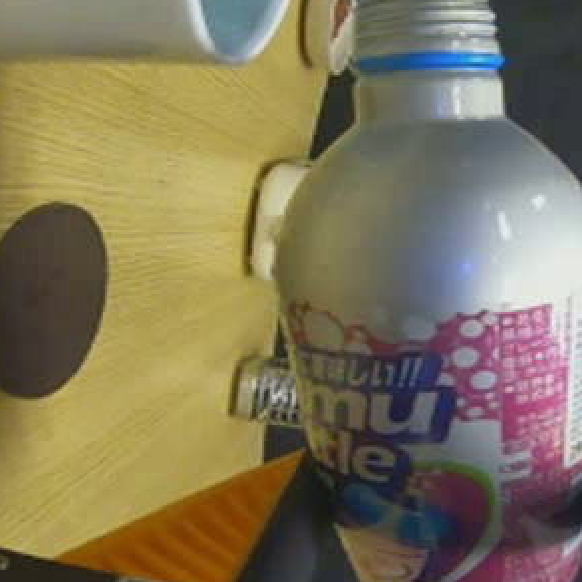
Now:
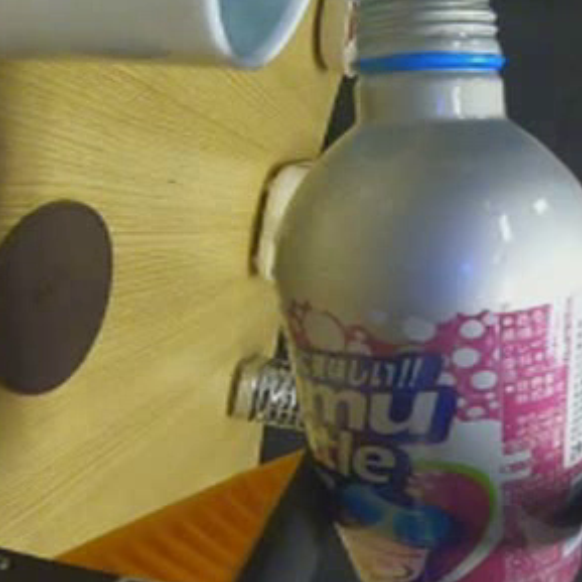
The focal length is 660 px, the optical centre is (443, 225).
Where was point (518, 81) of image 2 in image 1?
[516, 80]
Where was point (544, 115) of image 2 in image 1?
[537, 111]
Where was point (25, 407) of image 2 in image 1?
[24, 411]
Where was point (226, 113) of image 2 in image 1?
[213, 113]
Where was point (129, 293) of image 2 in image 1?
[125, 294]
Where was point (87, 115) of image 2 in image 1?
[75, 118]
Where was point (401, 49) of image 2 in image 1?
moved
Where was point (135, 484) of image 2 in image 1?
[138, 487]
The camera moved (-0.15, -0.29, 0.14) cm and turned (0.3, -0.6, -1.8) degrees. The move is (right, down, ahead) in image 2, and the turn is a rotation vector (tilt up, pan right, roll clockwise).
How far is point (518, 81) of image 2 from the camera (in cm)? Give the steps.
In image 1: (516, 80)
Lens distortion: too large to triangulate
Estimated depth ~ 86.0 cm
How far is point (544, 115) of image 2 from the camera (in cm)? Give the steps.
In image 1: (537, 111)
Lens distortion: too large to triangulate
Estimated depth ~ 86.2 cm
